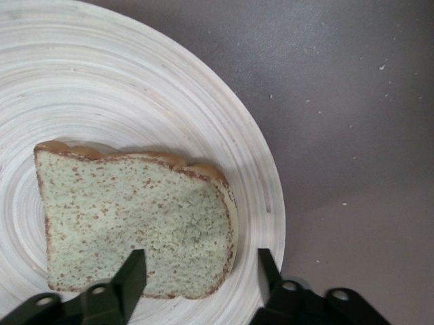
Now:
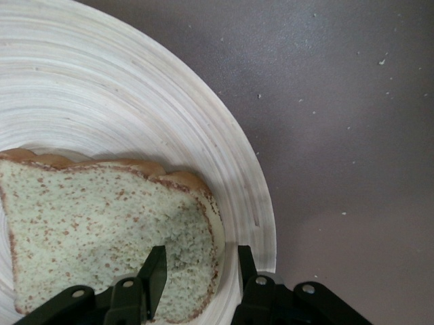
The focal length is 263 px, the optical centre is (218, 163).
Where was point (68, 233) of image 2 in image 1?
[98, 217]
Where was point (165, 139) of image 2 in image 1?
[188, 134]
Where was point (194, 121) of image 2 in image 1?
[215, 118]
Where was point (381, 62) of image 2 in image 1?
[381, 67]
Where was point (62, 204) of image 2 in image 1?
[94, 191]
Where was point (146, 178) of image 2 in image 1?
[171, 168]
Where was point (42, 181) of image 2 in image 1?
[76, 170]
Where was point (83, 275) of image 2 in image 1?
[110, 256]
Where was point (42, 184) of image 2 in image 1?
[76, 173]
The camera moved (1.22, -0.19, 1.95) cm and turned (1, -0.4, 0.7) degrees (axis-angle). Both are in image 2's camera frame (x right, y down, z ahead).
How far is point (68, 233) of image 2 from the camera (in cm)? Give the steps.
In image 1: (98, 217)
Lens distortion: small
Without the rotation = (98, 217) rotated by (-1, 0.4, -0.7) degrees = (100, 223)
Parallax in x = 100 - 68 = 32 px
Pixels from centre = 100 - 218 = -118 px
Depth = (focal length * move right - pixels from centre * move ahead) / parallax = (263 * 1.22 - (-118) * 1.95) / 32 = (320.86 - (-230.1)) / 32 = 550.96 / 32 = 17.2 cm
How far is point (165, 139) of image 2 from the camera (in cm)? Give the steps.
In image 1: (188, 134)
Lens distortion: small
Without the rotation = (188, 134) rotated by (-1, 0.4, -0.7) degrees = (190, 139)
Parallax in x = 190 - 165 = 25 px
Pixels from centre = 190 - 218 = -28 px
Depth = (focal length * move right - pixels from centre * move ahead) / parallax = (263 * 1.22 - (-28) * 1.95) / 25 = (320.86 - (-54.6)) / 25 = 375.46 / 25 = 15.0 cm
